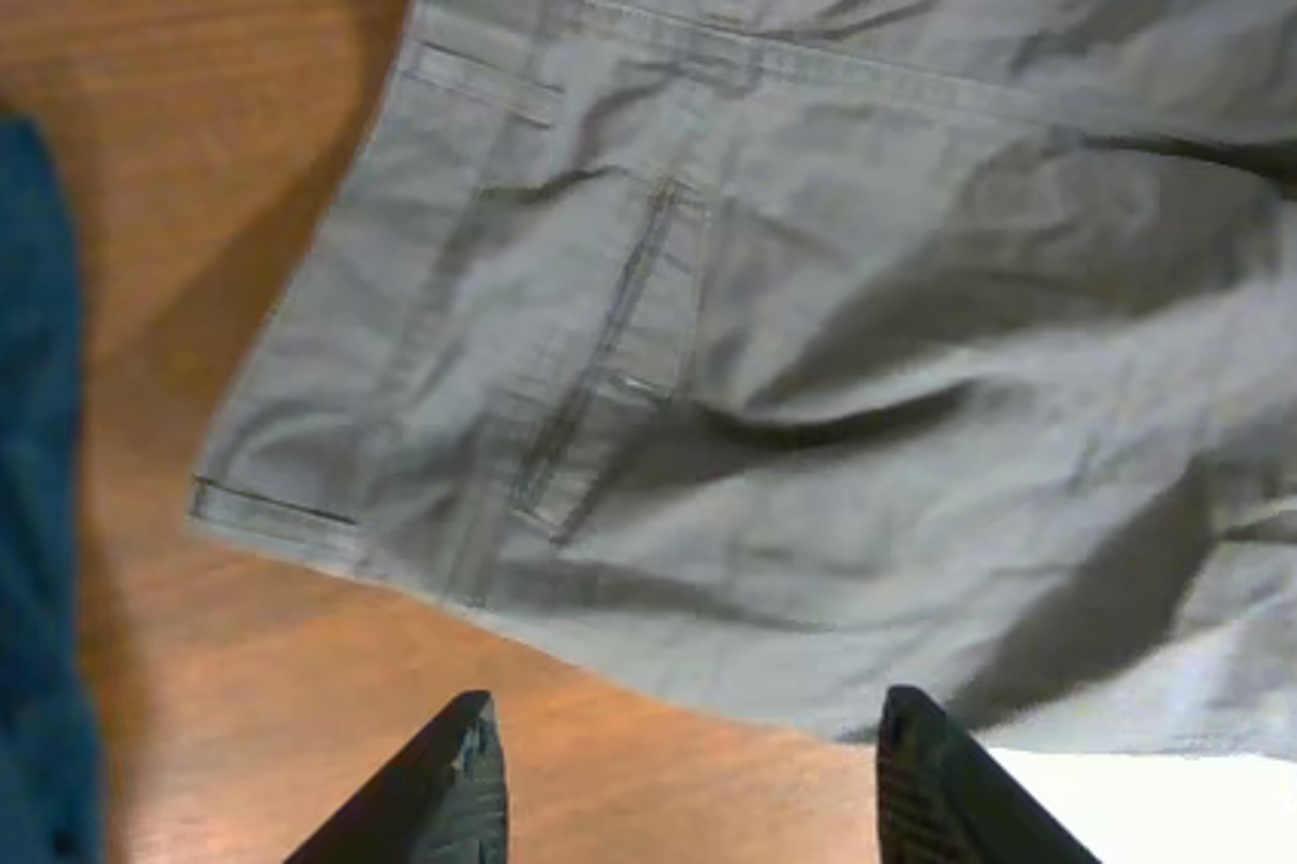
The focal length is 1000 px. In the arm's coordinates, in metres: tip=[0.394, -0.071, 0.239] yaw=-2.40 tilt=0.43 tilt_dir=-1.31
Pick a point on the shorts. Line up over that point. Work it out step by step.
Shorts: at (941, 297)
Where the gripper would land: (547, 436)
Error right in the picture ~ 0.141 m
Error up in the picture ~ 0.049 m
Picture right, in the arm's axes = (cos(yaw), sin(yaw)) = (cos(-2.40), sin(-2.40)) = (-0.737, -0.675)
Picture up, in the arm's axes = (-sin(yaw), cos(yaw)) = (0.675, -0.737)
Move = error right * picture right + error up * picture up = 0.141 * (-0.737, -0.675) + 0.049 * (0.675, -0.737) = (-0.071, -0.131) m
Target = tip + move = (0.394, -0.071) + (-0.071, -0.131) = (0.323, -0.202) m
Length of the move = sqrt((-0.071)**2 + (-0.131)**2) = 0.149 m
Lined up before moving (within 0.02 m)? 0.149 >= 0.02, so no
